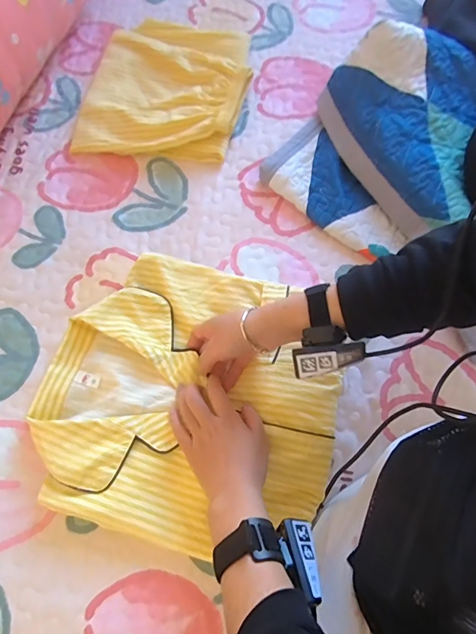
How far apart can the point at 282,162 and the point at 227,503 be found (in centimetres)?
45.9

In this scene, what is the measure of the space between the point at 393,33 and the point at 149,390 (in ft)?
1.874

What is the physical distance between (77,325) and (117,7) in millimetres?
639

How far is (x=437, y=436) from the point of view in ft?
1.202

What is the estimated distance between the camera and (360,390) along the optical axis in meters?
0.507

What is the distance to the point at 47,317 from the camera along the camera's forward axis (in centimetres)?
55.6

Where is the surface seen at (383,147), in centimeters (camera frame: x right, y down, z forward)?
(20.1, -23.3, 56.0)

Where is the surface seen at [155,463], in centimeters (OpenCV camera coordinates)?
(-9.3, 16.6, 46.1)

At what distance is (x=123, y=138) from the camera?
0.630 metres

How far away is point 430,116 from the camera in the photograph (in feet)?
1.839

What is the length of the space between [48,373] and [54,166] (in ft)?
1.092

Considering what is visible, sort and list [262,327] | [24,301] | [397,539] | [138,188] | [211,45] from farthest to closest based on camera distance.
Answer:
[211,45], [138,188], [24,301], [262,327], [397,539]

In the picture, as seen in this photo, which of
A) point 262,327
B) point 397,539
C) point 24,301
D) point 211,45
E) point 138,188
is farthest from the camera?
point 211,45

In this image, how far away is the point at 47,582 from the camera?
0.429 metres

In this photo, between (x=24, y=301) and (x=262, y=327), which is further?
(x=24, y=301)

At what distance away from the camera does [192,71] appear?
66.4 centimetres

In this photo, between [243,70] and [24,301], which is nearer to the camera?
[24,301]

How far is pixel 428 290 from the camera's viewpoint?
0.358m

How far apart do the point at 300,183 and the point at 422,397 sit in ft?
1.098

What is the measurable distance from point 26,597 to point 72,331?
29.3cm

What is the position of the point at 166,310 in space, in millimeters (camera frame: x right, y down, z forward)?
(-94, -9, 533)

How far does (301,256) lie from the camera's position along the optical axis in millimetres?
566

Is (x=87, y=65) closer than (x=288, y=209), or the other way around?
(x=288, y=209)
